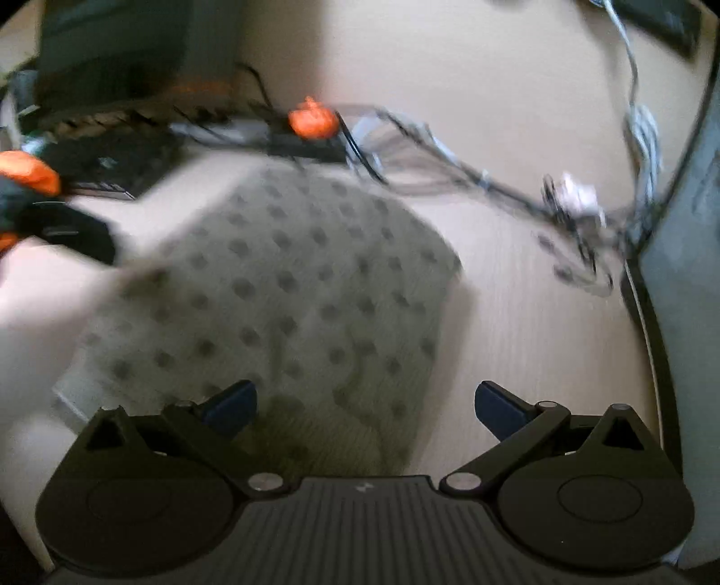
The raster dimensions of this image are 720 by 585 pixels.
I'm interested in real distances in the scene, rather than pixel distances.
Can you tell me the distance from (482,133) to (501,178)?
0.212 ft

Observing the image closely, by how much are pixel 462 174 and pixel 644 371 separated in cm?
31.1

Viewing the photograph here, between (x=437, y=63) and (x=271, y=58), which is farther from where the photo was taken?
(x=271, y=58)

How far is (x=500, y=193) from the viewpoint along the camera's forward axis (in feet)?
1.22

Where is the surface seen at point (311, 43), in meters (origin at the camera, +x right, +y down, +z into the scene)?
(-0.079, -0.369, 0.358)

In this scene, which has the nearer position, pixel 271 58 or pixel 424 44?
pixel 424 44

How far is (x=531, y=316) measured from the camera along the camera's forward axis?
267mm

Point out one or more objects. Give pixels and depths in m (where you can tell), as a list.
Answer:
- bench (518, 338): 0.248 m
- dotted garment (288, 288)
- cables (450, 167)

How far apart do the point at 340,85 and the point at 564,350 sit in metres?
0.42

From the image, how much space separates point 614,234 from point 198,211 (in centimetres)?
49.2

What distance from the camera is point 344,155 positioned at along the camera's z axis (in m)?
0.41

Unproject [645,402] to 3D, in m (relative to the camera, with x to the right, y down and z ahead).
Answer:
(0.243, 0.082, 0.213)

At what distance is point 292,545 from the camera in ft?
0.13

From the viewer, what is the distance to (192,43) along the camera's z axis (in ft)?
0.91

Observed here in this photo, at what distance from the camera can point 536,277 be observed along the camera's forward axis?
30.3 cm

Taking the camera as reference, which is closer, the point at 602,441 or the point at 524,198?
the point at 602,441

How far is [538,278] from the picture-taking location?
30.3 centimetres

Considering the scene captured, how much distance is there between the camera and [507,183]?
39.1 cm
